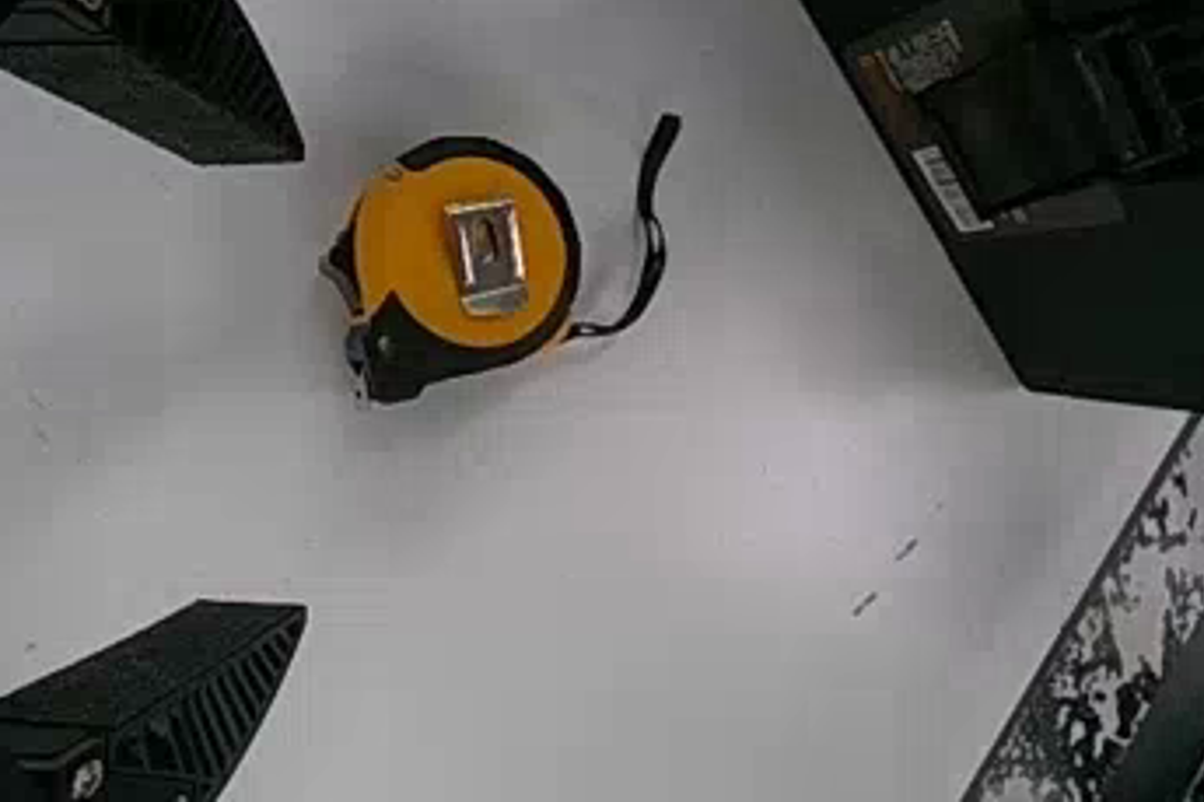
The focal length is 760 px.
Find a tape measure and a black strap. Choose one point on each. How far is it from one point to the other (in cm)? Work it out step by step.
Tape measure: at (449, 264), depth ≈ 23.0 cm
Black strap: at (582, 330), depth ≈ 27.4 cm
Difference in the image plane ≈ 4.4 cm
Depth difference = 27.4 - 23.0 = 4.4 cm
Total distance = √(difference in the image plane² + depth difference²) = √(4.4² + 4.4²) = 6.2 cm
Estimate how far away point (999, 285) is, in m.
0.367
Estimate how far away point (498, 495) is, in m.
0.283
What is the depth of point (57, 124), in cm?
21.6
